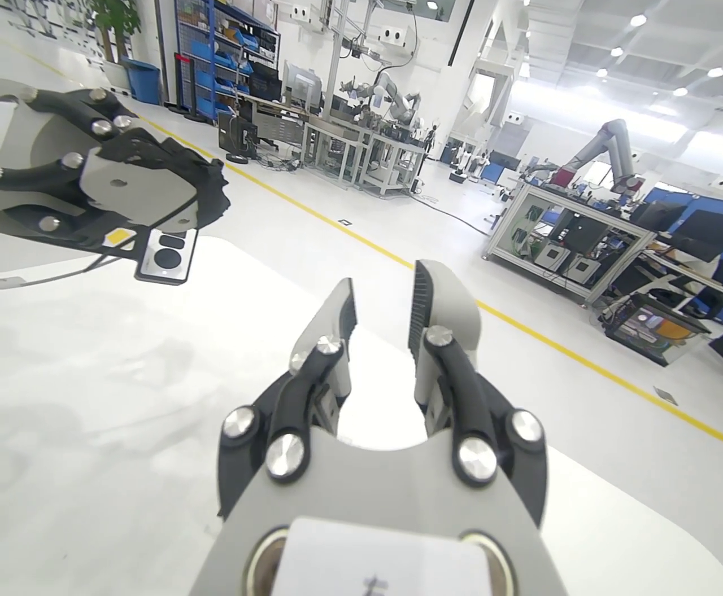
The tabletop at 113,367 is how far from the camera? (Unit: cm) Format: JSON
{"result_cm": 29.4}
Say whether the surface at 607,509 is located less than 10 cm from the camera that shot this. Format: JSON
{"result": false}
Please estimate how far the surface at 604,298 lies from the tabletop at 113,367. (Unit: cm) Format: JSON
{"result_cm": 373.6}
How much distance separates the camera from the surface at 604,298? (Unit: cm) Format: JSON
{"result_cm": 279.5}
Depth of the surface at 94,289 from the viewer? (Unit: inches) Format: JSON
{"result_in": 14.5}
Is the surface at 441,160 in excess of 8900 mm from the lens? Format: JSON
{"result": false}
